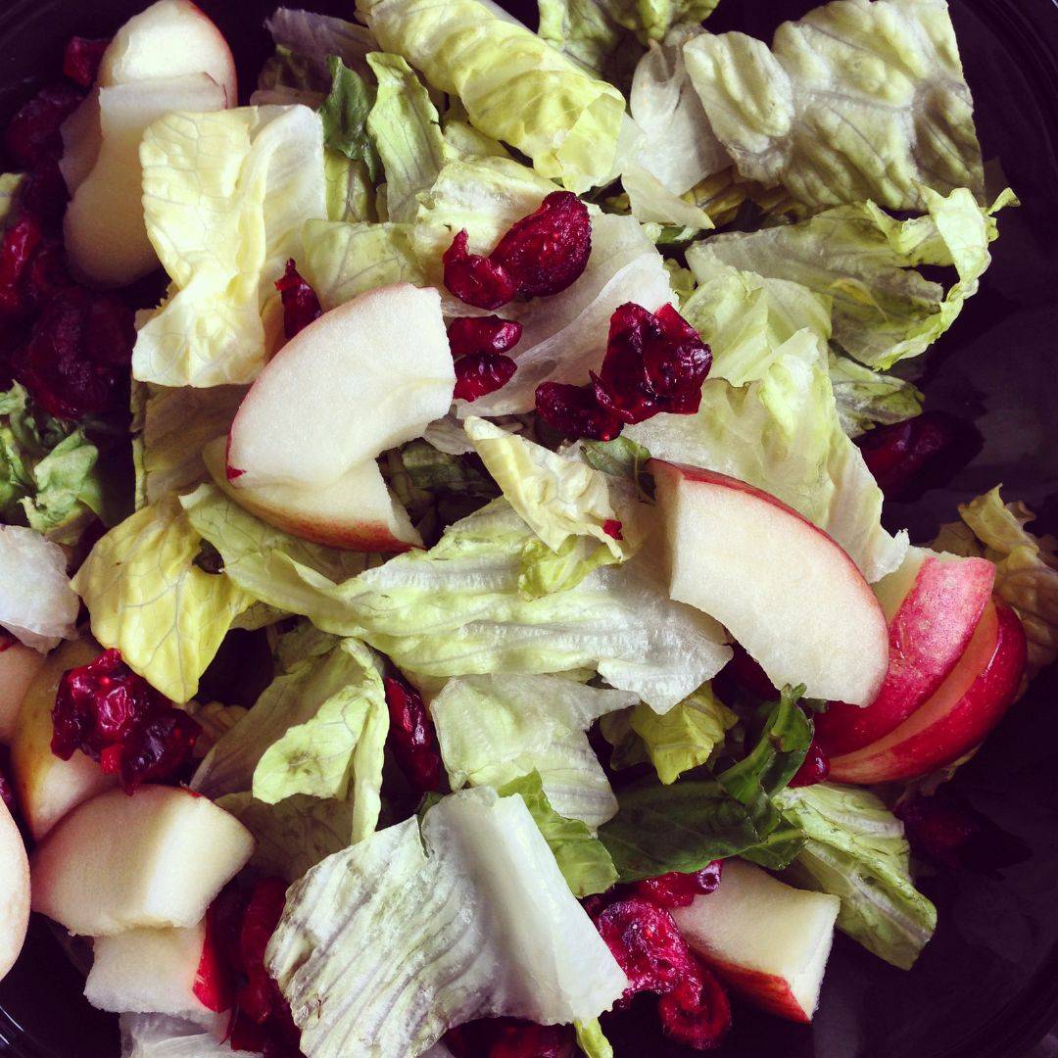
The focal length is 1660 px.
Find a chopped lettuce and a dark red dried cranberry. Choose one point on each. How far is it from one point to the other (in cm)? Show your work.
Chopped lettuce: pixel (437, 935), depth ≈ 26.0 cm
Dark red dried cranberry: pixel (120, 723), depth ≈ 26.4 cm
Gap across the image ≈ 6.0 cm
Depth gap = 26.4 - 26.0 = 0.4 cm
Total distance = √(gap across the image² + depth gap²) = √(6.0² + 0.4²) = 6.0 cm
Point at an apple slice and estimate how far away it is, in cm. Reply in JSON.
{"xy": [771, 584], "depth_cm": 25.8}
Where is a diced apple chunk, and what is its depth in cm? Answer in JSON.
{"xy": [137, 860], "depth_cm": 26.1}
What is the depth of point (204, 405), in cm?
27.3
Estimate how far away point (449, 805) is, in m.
0.256
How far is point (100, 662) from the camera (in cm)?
26.5
